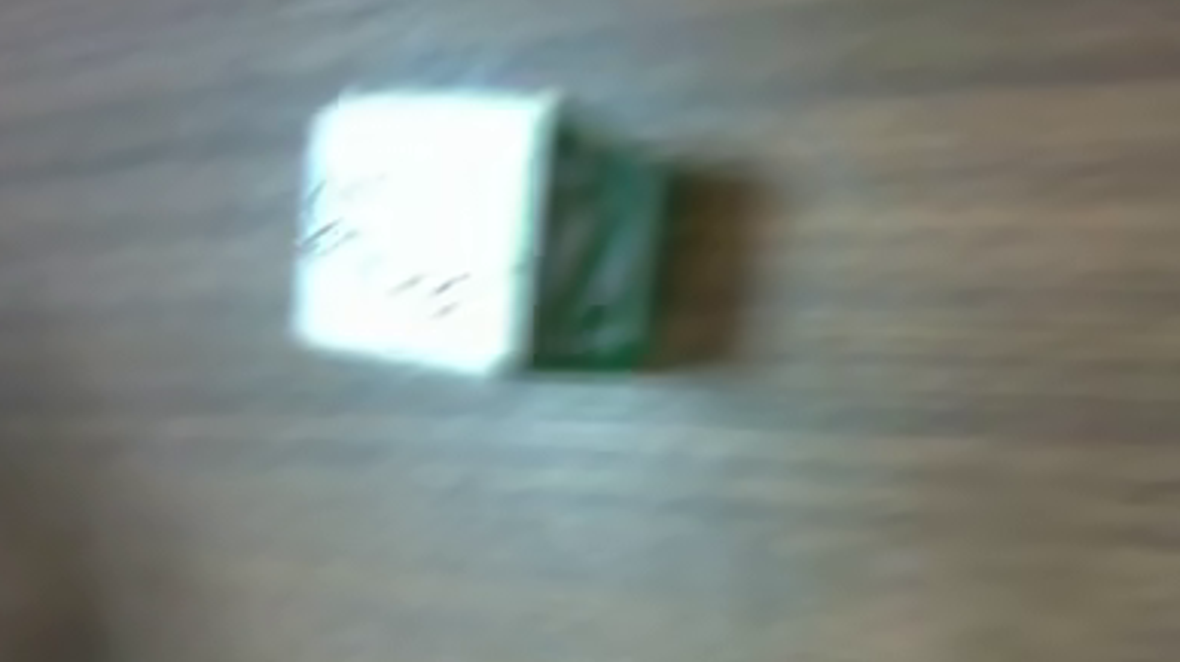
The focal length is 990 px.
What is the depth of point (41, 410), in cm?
18.4
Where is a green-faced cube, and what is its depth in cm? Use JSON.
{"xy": [480, 221], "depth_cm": 10.8}
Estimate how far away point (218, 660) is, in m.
0.169
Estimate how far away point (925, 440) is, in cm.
12.1
